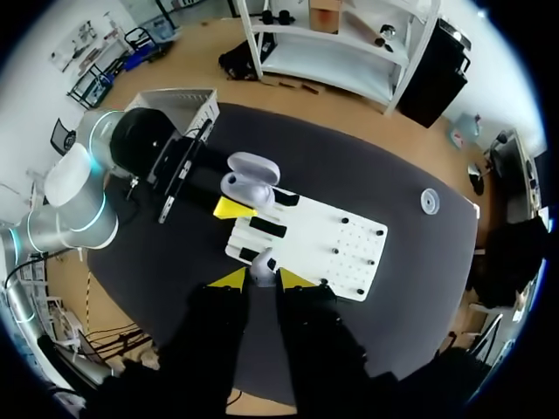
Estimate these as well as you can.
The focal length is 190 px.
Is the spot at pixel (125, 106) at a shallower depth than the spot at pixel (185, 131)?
no
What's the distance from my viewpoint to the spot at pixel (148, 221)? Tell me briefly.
Somewhere near 39cm.
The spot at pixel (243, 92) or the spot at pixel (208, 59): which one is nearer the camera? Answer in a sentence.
That would be the spot at pixel (243, 92).
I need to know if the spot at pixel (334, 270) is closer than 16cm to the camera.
no
